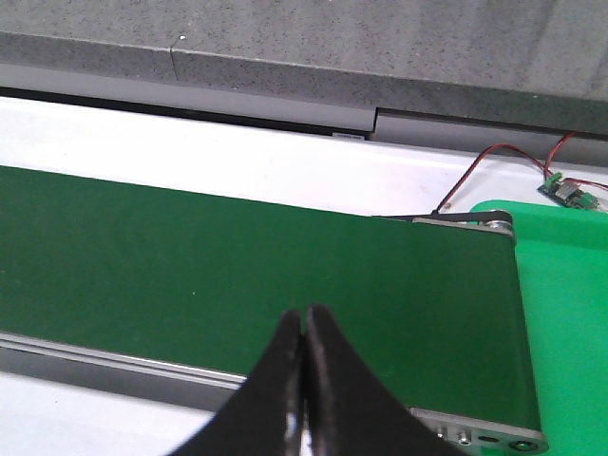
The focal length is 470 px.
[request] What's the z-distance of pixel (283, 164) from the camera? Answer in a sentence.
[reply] From the look of it, pixel (283, 164) is 523 mm from the camera.
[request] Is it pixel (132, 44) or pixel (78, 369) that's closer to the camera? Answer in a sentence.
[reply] Comparing pixel (132, 44) and pixel (78, 369), the smaller distance from the camera belongs to pixel (78, 369).
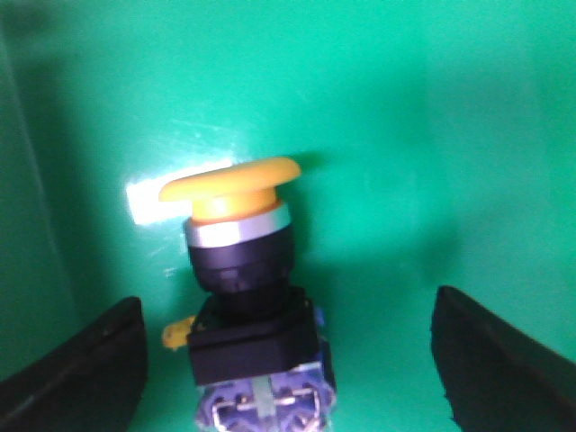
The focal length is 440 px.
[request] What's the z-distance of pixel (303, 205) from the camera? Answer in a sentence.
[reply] From the look of it, pixel (303, 205) is 143 mm from the camera.
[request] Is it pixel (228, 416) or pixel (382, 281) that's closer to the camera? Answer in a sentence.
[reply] Comparing pixel (228, 416) and pixel (382, 281), the smaller distance from the camera belongs to pixel (228, 416).
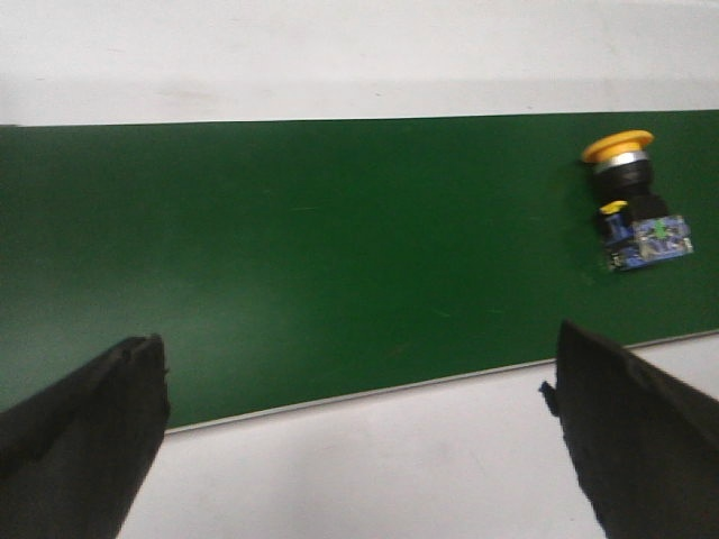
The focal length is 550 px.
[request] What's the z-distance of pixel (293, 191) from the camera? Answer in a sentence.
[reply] From the look of it, pixel (293, 191) is 285 mm from the camera.
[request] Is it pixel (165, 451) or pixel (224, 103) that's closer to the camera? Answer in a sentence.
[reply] Comparing pixel (165, 451) and pixel (224, 103), the smaller distance from the camera belongs to pixel (165, 451).
